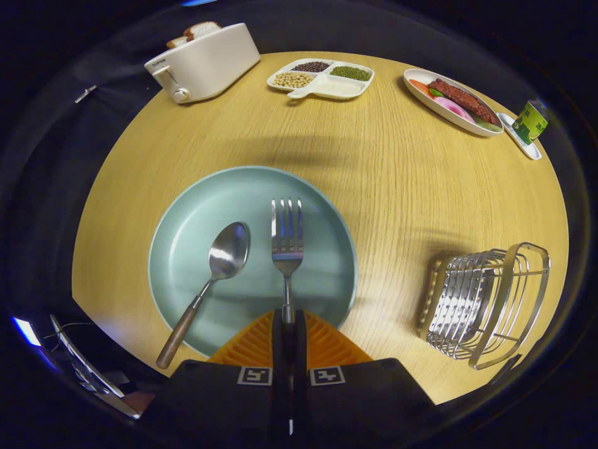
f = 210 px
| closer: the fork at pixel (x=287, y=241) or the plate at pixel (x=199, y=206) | fork |
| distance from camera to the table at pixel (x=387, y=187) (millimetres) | 192 |
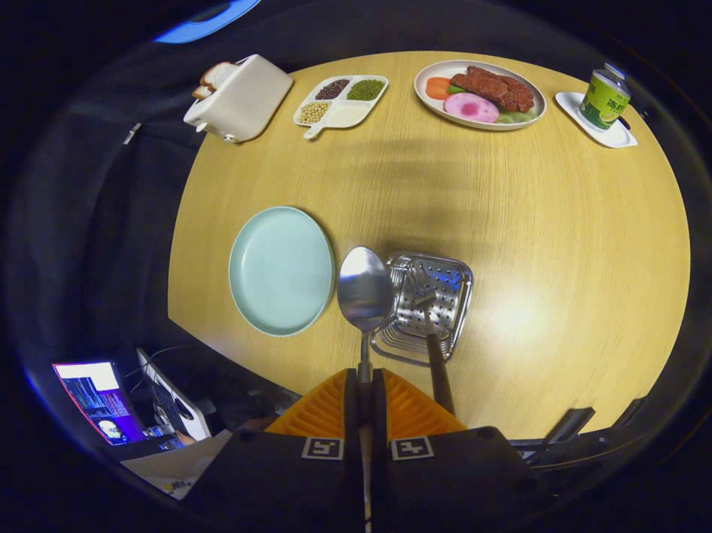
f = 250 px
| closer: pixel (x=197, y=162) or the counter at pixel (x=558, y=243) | counter at pixel (x=558, y=243) |
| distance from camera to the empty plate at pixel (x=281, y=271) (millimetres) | 362 |
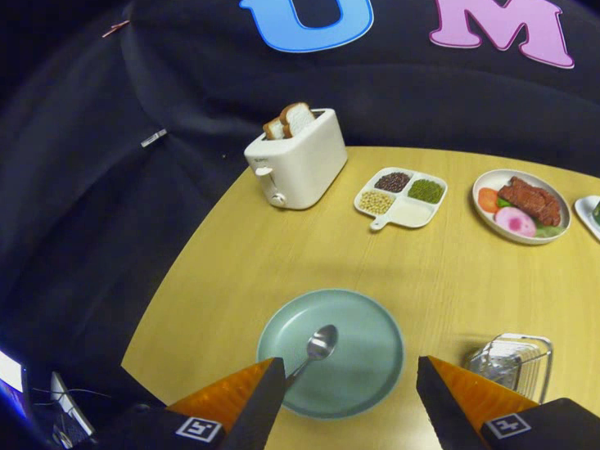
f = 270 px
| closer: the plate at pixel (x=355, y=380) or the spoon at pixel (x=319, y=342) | plate |
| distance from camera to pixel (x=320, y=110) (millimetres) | 573 |
